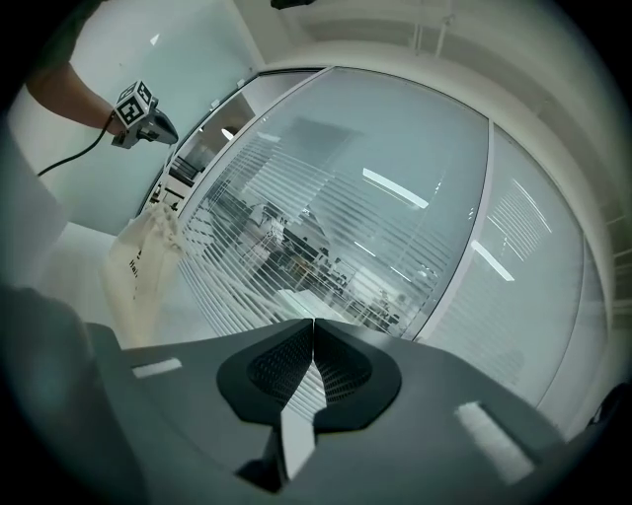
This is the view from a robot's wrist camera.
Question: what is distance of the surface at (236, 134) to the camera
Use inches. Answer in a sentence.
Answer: In this image, the depth of the surface at (236, 134) is roughly 24.8 in.

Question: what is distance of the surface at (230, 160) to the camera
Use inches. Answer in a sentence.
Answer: In this image, the depth of the surface at (230, 160) is roughly 25.5 in.

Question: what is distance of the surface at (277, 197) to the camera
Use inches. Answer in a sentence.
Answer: In this image, the depth of the surface at (277, 197) is roughly 20.8 in.

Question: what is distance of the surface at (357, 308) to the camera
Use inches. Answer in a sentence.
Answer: In this image, the depth of the surface at (357, 308) is roughly 15.4 in.

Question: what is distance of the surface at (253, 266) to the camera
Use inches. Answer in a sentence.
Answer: In this image, the depth of the surface at (253, 266) is roughly 19.4 in.

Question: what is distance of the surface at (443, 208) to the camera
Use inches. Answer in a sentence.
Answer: In this image, the depth of the surface at (443, 208) is roughly 14.9 in.

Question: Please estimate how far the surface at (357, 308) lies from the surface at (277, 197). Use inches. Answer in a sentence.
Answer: The actual distance between the surface at (357, 308) and the surface at (277, 197) is close to 18.2 in.

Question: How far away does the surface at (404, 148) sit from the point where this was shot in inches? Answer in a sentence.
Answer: The z-distance from the camera to the surface at (404, 148) is 17.7 in.

